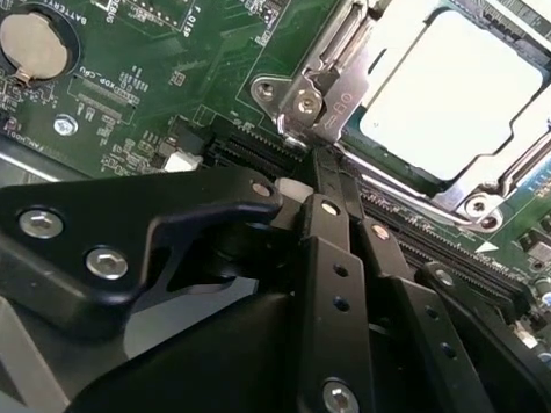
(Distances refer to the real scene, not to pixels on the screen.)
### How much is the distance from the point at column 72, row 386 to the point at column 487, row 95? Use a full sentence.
A string stretched from the point at column 72, row 386 to the point at column 487, row 95 would measure 0.126 metres.

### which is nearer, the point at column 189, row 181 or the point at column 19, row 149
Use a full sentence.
In the comparison between the point at column 189, row 181 and the point at column 19, row 149, the closer to the camera is the point at column 189, row 181.

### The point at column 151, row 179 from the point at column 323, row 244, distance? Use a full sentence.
The 3D distance between the point at column 151, row 179 and the point at column 323, row 244 comes to 0.038 metres.

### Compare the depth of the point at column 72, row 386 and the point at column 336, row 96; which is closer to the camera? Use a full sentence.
Between the point at column 72, row 386 and the point at column 336, row 96, the lens is nearest to the point at column 72, row 386.

